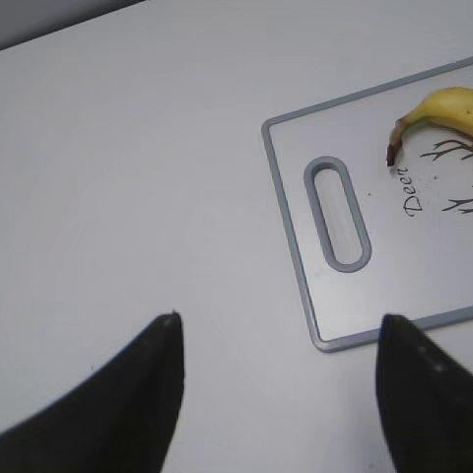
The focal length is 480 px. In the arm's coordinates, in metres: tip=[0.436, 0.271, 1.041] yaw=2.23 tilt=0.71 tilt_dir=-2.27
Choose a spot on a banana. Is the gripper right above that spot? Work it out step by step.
Banana: at (462, 108)
Where the gripper would land: (336, 377)
Gap right in the image ≈ 0.114 m
Gap up in the image ≈ 0.210 m
Image right, in the arm's axes = (cos(yaw), sin(yaw)) = (cos(2.23), sin(2.23)) = (-0.612, 0.790)
Image up, in the arm's axes = (-sin(yaw), cos(yaw)) = (-0.790, -0.612)
Move = gap right × image right + gap up × image up = 0.114 × (-0.612, 0.790) + 0.210 × (-0.790, -0.612) = (-0.236, -0.038) m
New position = tip + move = (0.436, 0.271) + (-0.236, -0.038) = (0.200, 0.233) m
Distance to move = √((-0.236)² + (-0.038)²) = 0.239 m
Lined up (within 0.02 m)? 0.239 ≥ 0.02, so no
